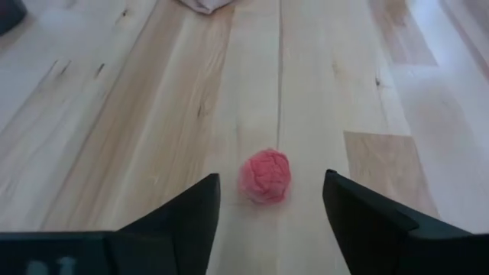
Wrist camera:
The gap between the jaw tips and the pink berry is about 2 centimeters.
